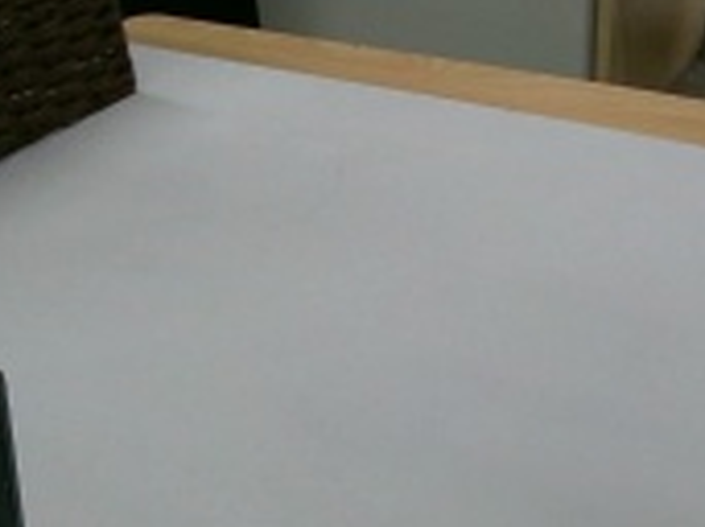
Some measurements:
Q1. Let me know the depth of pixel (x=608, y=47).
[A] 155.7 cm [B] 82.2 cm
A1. [A] 155.7 cm

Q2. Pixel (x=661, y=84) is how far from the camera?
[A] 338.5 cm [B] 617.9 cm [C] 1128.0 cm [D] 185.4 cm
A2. [D] 185.4 cm

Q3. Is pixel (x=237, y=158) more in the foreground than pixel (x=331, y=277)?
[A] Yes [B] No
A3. [B] No

